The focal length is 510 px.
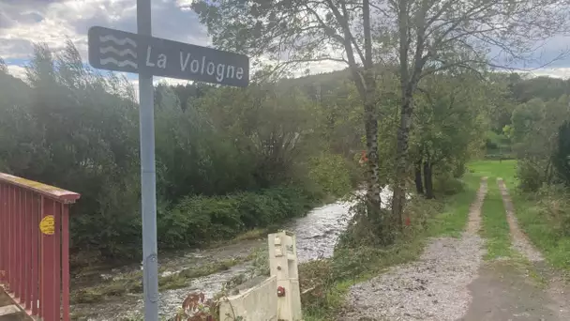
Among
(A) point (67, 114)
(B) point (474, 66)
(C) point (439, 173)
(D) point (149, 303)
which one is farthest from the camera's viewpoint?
(C) point (439, 173)

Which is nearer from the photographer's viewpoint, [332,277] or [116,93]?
[332,277]

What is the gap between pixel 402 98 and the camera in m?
15.6

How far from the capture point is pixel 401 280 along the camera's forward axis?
9961 mm

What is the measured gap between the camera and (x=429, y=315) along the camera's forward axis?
7.35m

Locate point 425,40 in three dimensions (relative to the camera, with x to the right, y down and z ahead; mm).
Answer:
(4107, -3503, 14945)

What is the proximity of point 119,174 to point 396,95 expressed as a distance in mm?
11894

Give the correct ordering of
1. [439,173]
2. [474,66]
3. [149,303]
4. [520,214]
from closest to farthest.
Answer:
[149,303]
[474,66]
[520,214]
[439,173]

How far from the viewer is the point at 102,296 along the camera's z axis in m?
14.2

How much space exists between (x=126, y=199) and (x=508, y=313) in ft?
54.5

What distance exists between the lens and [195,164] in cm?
2845

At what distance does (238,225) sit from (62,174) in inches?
392

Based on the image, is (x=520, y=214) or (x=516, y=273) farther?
(x=520, y=214)

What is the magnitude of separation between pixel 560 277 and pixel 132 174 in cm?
1639

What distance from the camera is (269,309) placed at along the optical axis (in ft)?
15.8

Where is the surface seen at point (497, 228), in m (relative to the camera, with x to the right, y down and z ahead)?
(8.11, 2.60, 19.48)

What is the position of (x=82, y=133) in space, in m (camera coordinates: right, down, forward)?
(-7.97, -1.05, 20.02)

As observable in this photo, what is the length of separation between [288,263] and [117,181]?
674 inches

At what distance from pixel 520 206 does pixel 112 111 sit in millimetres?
20955

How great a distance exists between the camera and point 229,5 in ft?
40.1

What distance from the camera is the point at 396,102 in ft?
53.9

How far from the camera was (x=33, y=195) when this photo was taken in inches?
142

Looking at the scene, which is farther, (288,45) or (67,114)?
(67,114)
